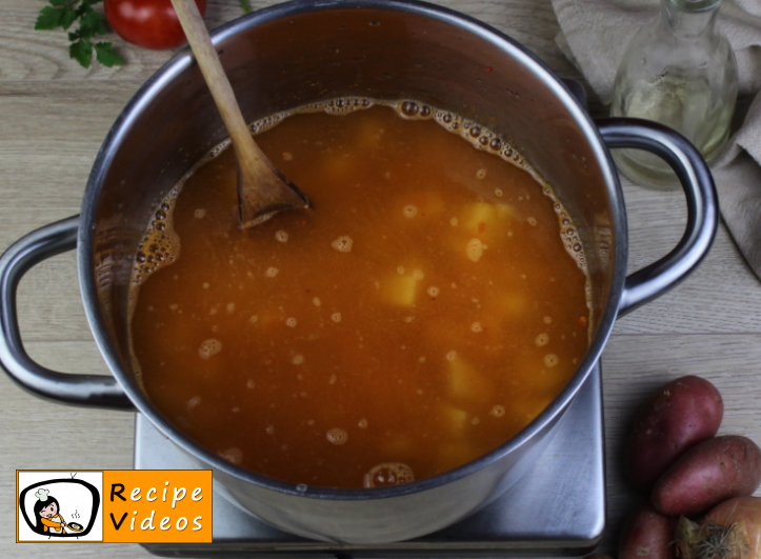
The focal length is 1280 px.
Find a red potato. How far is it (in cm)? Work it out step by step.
Position in the image: (672, 427)
Edge pixels: (628, 477), (709, 382)
Apparent size = sqrt((709 - 628)**2 + (477 - 382)**2) = 125 px
Real size ~ 6.3 cm
Distance = focal length * real size / apparent size = 1280 * 6.3 / 125 = 64.5 cm
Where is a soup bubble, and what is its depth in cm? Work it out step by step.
Position in the image: (388, 475)
Edge pixels: (364, 479), (413, 472)
Apparent size = sqrt((413 - 364)**2 + (479 - 472)**2) = 49 px
Real size ~ 2.3 cm
Distance = focal length * real size / apparent size = 1280 * 2.3 / 49 = 60.1 cm
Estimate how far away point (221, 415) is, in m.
0.610
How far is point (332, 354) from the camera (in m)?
0.619
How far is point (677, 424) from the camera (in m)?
0.643
